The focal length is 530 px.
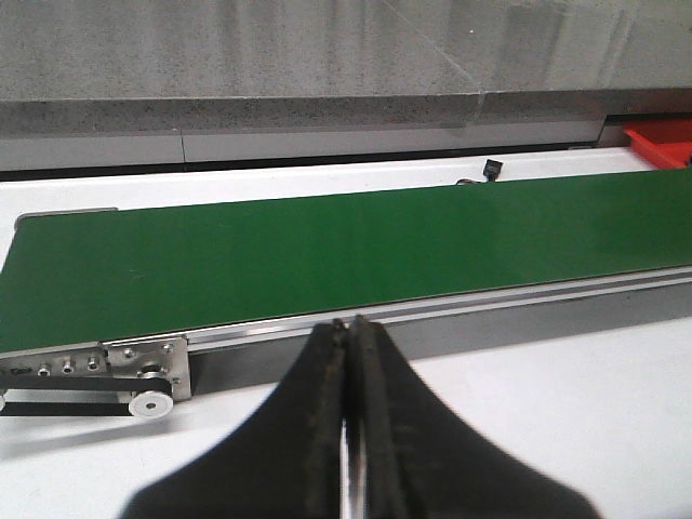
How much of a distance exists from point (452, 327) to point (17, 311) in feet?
1.119

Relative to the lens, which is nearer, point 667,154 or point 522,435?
point 522,435

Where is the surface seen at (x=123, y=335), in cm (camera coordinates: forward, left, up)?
(35.3, 14.7, -6.6)

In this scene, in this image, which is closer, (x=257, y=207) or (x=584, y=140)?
(x=257, y=207)

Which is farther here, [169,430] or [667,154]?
[667,154]

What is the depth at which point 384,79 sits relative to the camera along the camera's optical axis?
684mm

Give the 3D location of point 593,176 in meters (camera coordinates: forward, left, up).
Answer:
(0.571, -0.263, 0.063)

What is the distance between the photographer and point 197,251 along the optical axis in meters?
0.428

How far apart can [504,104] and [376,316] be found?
1.373 feet

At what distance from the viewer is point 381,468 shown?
0.069 meters

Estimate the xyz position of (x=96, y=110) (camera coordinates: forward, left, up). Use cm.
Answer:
(57.6, 27.0, 13.4)

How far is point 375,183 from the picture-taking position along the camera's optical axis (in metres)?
0.666

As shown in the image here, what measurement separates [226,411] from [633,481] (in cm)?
29.3

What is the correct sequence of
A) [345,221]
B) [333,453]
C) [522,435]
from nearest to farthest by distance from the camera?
[333,453] → [522,435] → [345,221]

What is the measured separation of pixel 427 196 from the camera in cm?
51.8

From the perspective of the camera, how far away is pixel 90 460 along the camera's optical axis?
1.167 feet

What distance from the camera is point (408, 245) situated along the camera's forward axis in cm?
45.4

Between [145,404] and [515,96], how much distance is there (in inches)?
22.39

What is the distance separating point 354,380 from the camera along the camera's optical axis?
10.4cm

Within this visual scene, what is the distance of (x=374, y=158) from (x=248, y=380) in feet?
1.270

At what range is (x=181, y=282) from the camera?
397mm

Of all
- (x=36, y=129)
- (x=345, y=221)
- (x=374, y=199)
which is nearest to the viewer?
(x=345, y=221)

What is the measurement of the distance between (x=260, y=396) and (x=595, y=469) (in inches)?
9.78
